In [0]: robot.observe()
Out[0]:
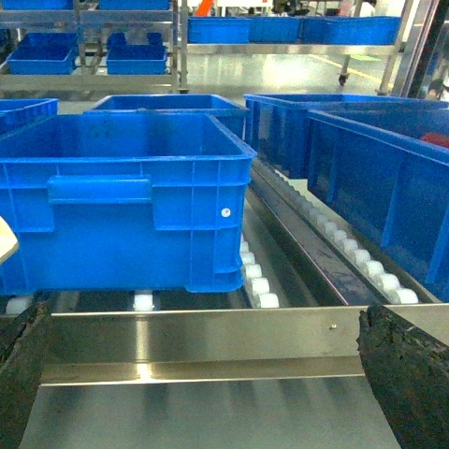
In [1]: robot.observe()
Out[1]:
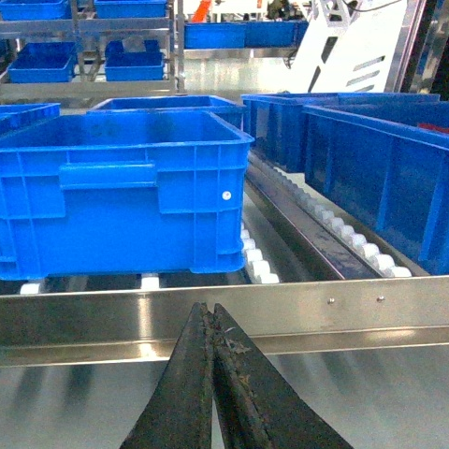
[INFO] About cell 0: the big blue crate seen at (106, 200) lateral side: Left.
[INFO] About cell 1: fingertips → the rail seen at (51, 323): 362 millimeters.
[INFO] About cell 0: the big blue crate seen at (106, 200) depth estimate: 380 millimeters.
